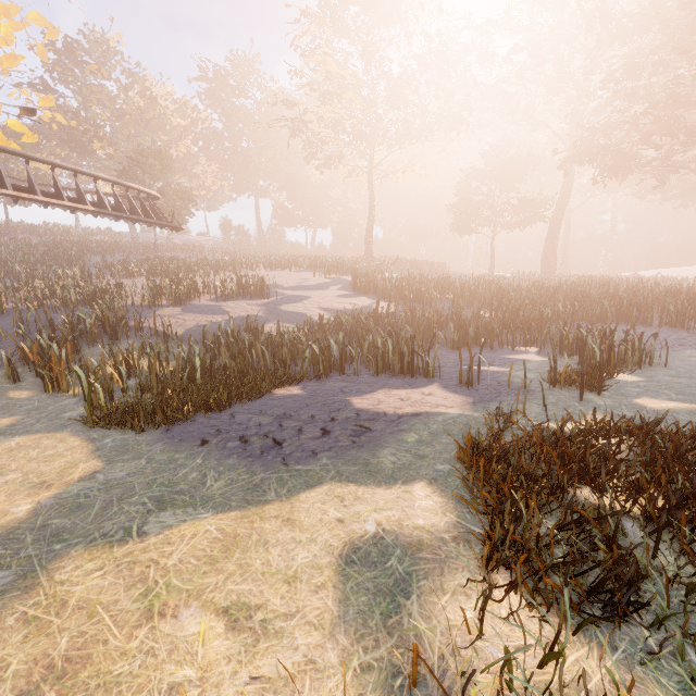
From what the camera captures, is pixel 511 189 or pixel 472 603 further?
pixel 511 189

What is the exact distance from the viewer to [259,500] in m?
4.09

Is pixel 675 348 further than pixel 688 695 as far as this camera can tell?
Yes

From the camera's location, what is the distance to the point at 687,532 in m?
3.07

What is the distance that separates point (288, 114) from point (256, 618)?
73902 millimetres

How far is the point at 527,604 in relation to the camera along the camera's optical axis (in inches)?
106

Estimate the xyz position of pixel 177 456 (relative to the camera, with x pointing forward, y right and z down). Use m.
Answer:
(5.31, -2.60, 1.65)

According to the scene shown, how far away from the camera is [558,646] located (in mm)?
2277

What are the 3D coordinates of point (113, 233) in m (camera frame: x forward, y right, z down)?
(62.50, -42.09, -20.61)

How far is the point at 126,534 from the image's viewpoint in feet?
11.7

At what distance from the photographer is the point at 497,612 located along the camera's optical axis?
265 cm

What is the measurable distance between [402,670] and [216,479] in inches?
124

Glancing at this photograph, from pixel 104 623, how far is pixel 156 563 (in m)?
0.58

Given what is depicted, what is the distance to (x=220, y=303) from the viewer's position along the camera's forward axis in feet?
61.7

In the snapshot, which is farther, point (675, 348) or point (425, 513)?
point (675, 348)

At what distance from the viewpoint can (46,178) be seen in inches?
1634

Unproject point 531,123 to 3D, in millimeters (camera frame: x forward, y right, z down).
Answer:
(34438, 18133, -22223)

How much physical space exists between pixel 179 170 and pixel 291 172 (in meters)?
19.2

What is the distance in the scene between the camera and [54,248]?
3562 centimetres

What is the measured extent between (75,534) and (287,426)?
3270 mm

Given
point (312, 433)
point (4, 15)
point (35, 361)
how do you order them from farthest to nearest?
point (4, 15)
point (35, 361)
point (312, 433)

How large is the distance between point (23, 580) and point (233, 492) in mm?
1905

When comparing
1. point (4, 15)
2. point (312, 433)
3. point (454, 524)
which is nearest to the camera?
point (454, 524)
